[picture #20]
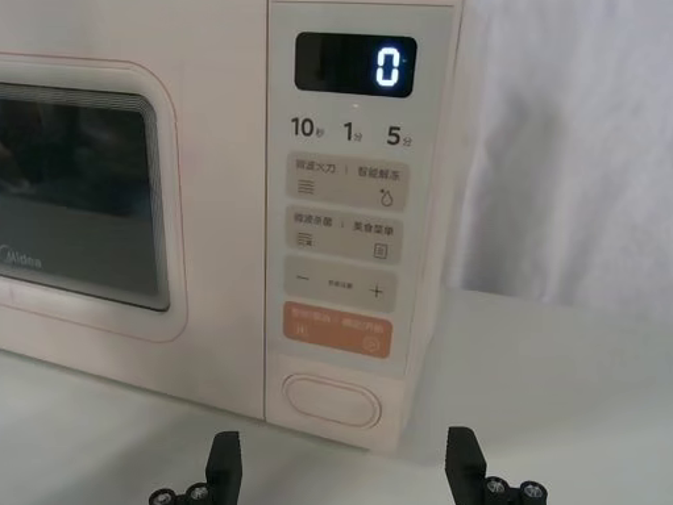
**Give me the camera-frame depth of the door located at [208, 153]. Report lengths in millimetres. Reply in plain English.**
The distance from the camera to the door located at [208, 153] comes out to 258 mm.

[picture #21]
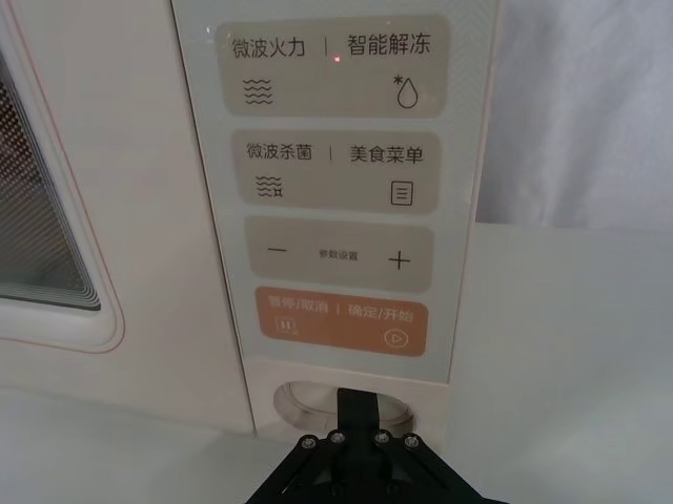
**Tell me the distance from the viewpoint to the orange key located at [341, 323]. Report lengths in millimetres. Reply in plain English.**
The depth at the orange key located at [341, 323] is 140 mm.

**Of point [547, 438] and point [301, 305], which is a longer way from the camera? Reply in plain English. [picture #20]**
Given point [547, 438] and point [301, 305], the farther one from the lens is point [547, 438].

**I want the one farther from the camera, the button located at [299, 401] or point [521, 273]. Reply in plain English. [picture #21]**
Looking at the button located at [299, 401] and point [521, 273], the one further back is point [521, 273].

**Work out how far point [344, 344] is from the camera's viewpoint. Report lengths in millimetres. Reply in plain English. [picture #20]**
Relative to the camera, point [344, 344] sits at a depth of 272 mm.

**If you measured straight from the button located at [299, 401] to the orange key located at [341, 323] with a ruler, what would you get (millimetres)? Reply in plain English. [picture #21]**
The real-world distance between the button located at [299, 401] and the orange key located at [341, 323] is approximately 48 mm.

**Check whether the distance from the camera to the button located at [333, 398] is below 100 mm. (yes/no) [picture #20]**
No

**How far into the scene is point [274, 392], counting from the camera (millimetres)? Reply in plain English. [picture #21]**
The distance from the camera to point [274, 392] comes out to 167 mm.

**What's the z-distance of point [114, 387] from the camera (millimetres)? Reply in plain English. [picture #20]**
The camera sees point [114, 387] at a depth of 346 mm.

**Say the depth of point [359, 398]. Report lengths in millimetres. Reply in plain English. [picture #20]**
Seen from the camera, point [359, 398] lies at a depth of 282 mm.

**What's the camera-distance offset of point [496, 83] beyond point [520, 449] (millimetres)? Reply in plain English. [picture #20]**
Point [496, 83] is farther from the camera than point [520, 449] by 220 mm.

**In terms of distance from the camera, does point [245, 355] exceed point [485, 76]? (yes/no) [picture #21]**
Yes

